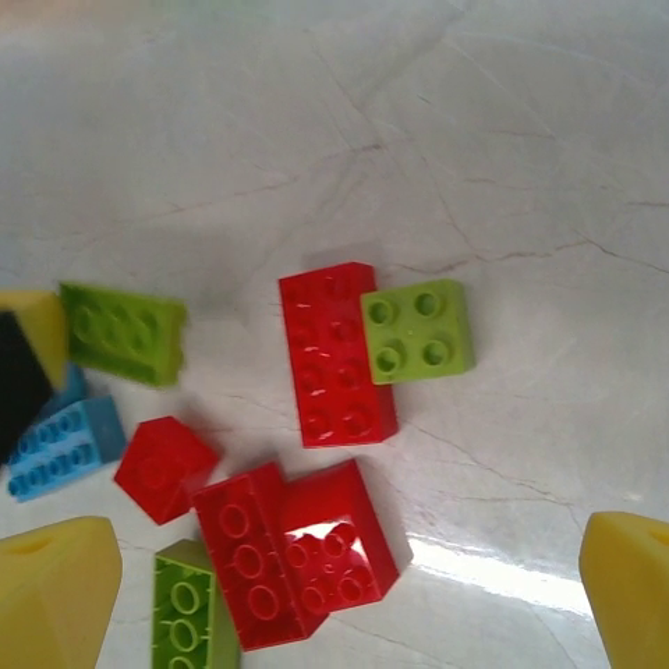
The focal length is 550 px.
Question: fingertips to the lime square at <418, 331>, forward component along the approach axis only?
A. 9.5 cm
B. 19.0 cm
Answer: A. 9.5 cm

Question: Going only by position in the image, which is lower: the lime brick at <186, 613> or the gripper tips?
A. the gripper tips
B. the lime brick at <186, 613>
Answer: B. the lime brick at <186, 613>

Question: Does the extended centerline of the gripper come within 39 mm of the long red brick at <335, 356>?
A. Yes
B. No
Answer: A. Yes

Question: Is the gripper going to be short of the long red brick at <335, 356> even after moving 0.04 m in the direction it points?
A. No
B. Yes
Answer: B. Yes

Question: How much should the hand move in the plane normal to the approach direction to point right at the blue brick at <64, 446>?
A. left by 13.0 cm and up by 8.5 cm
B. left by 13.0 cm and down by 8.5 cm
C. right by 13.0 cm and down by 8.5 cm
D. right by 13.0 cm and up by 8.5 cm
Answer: B. left by 13.0 cm and down by 8.5 cm

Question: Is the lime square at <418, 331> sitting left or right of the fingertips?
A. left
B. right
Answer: B. right

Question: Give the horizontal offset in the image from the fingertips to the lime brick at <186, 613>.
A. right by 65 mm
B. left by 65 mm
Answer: B. left by 65 mm

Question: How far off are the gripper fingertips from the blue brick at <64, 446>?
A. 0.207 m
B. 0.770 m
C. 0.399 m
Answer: A. 0.207 m

